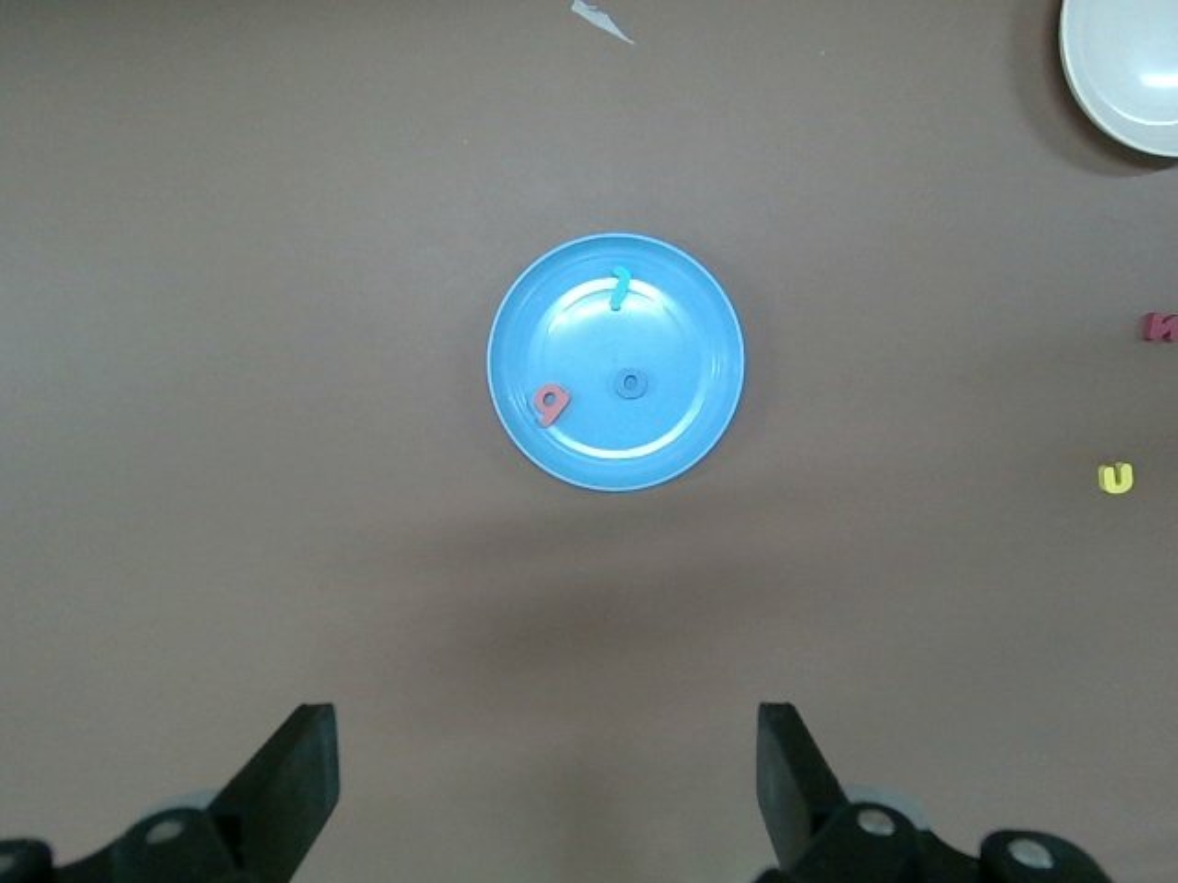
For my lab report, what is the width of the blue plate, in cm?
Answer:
19.6 centimetres
